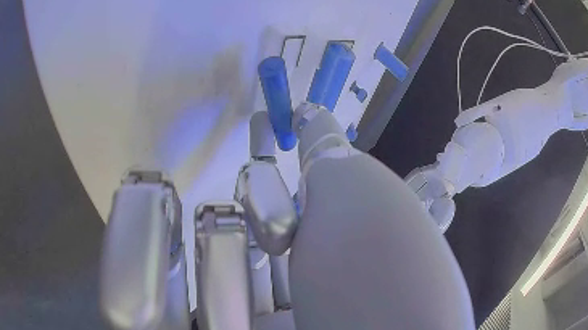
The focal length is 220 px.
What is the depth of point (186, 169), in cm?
12.7
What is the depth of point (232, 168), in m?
0.17
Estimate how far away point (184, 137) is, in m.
0.11
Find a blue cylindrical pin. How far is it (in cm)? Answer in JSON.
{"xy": [335, 66], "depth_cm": 14.0}
